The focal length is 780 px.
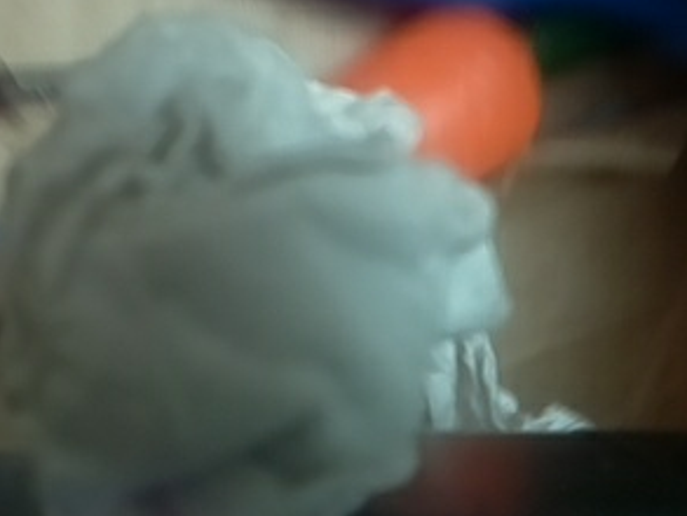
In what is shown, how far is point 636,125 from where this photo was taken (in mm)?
159

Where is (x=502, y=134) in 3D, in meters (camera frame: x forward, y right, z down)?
(0.140, 0.027, -0.021)

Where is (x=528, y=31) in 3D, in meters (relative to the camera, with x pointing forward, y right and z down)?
(0.147, 0.034, -0.041)

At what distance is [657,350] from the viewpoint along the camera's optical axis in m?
0.17

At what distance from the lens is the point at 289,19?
15.0 cm

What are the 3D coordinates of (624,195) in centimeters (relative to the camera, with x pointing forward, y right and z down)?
(17.0, 5.8, -1.3)

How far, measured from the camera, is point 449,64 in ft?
0.45

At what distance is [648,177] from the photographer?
6.69 inches

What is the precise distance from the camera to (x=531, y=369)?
17.1 cm

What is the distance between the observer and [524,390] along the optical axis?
17.2 cm

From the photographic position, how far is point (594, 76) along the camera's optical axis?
0.16 meters

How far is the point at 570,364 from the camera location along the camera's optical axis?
17.3cm
